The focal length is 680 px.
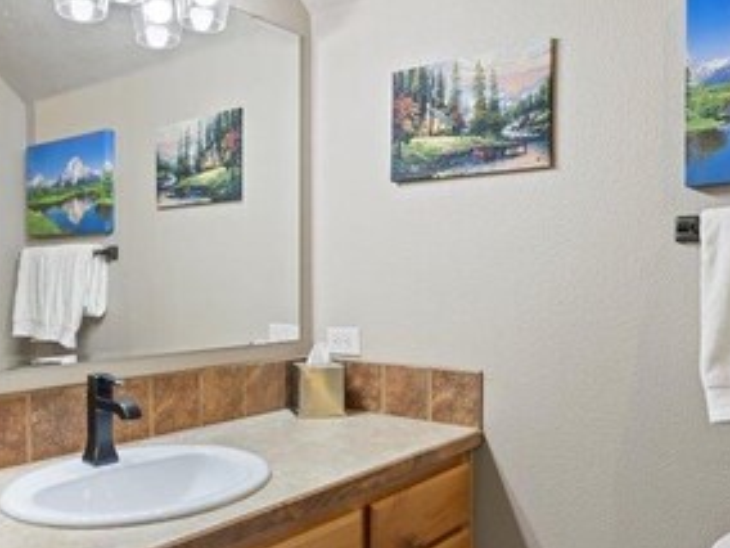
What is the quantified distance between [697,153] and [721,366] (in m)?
0.44

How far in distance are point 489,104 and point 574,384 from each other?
0.71 m

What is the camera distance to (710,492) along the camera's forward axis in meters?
1.45

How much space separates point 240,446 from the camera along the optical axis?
156cm

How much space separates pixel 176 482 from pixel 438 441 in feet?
2.00

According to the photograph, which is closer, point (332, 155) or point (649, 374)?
point (649, 374)

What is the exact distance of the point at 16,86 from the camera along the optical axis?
4.63 feet

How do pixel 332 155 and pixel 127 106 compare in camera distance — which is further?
pixel 332 155

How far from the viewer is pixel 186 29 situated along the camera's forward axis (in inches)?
69.0

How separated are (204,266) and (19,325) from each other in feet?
1.72

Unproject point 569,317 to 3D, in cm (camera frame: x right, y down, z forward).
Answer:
(47, 11, 161)

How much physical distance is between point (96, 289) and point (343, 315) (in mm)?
727

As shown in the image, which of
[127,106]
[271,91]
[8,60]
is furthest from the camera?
[271,91]

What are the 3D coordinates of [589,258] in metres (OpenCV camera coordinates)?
(0.51, -0.03, 1.59)

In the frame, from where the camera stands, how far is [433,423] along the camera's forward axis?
1803 mm

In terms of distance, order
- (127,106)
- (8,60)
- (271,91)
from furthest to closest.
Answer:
(271,91)
(127,106)
(8,60)

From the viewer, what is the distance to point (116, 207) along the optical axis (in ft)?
5.25

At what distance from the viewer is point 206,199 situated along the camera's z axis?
1.82m

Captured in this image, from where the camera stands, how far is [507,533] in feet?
5.58

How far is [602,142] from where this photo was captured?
1.59m

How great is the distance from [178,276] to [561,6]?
3.74ft

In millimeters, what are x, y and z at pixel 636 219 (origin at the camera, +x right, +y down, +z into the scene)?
(593, -115, 1542)

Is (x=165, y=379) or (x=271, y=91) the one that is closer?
(x=165, y=379)
